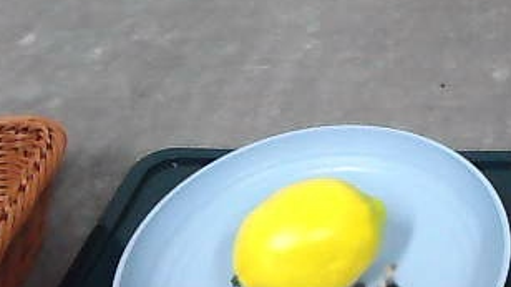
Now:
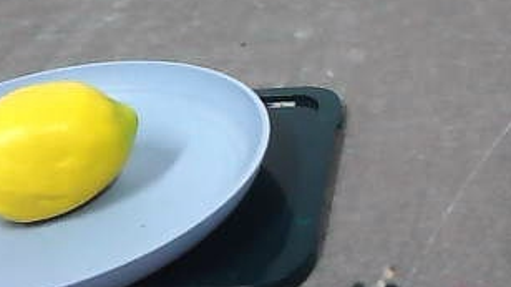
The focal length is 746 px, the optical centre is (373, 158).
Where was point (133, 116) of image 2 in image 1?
[383, 211]
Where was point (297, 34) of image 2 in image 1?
[495, 73]
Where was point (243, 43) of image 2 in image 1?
[442, 84]
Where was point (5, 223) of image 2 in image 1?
out of view
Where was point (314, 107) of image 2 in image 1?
out of view
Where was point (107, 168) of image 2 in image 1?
[364, 262]
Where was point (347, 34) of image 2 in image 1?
out of view
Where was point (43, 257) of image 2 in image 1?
out of view
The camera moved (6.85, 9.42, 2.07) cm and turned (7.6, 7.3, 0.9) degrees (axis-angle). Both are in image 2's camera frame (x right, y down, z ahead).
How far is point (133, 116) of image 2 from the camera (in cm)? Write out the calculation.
Same point in image 1: (383, 211)
Lens distortion: small
With the camera's turn undone = (383, 211) rotated by (-7.6, -7.3, -0.9) degrees = (288, 313)
Disparity in y = 313 - 116 = 197 px
Pixels from centre = 313 - 158 = 155 px
Depth = (focal length * move down - pixels from centre * move ahead) / disparity = (746 * 9.42 - 155 * 2.07) / 197 = (7027.32 - 320.85) / 197 = 6706.47 / 197 = 34.0 cm
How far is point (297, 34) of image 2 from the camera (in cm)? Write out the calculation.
Same point in image 1: (495, 73)
Lens distortion: small
With the camera's turn undone = (495, 73) rotated by (-7.6, -7.3, -0.9) degrees = (398, 172)
Disparity in y = 172 - 34 = 138 px
Pixels from centre = 172 - 158 = 14 px
Depth = (focal length * move down - pixels from centre * move ahead) / disparity = (746 * 9.42 - 14 * 2.07) / 138 = (7027.32 - 28.98) / 138 = 6998.34 / 138 = 50.7 cm
